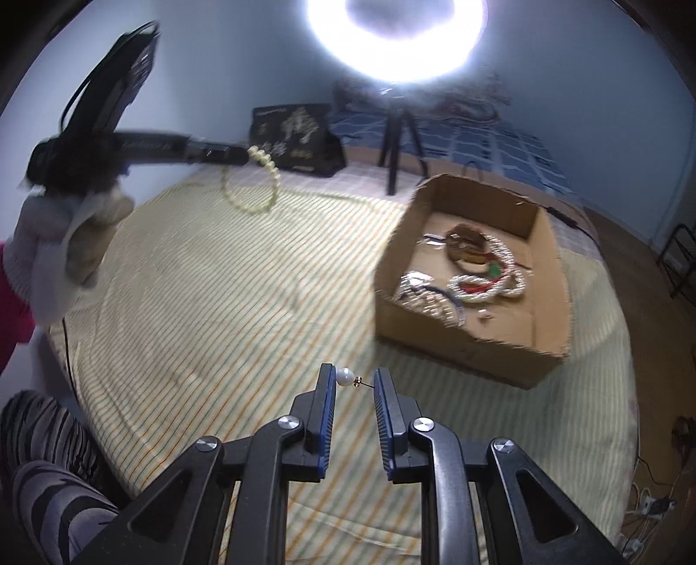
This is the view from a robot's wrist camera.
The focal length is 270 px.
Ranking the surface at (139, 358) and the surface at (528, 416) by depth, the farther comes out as the surface at (139, 358).
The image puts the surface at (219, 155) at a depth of 0.168m.
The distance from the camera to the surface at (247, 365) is 0.233m.
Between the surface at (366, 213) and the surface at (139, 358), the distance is 0.363m.
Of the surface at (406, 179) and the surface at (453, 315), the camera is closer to the surface at (453, 315).
